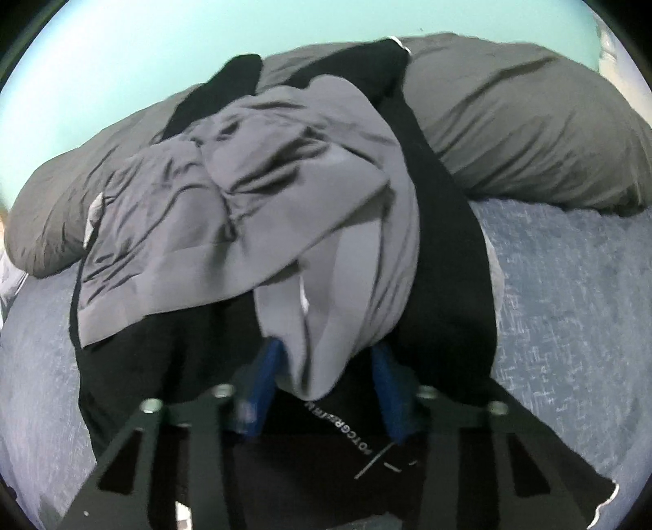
[request] Checking: how far is the thin grey garment at <285, 184> from my camera right now, in cm? Write "not visible" for anything that's not in the picture.
[reply] 10.9 centimetres
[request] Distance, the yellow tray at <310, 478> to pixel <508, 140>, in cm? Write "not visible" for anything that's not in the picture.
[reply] not visible
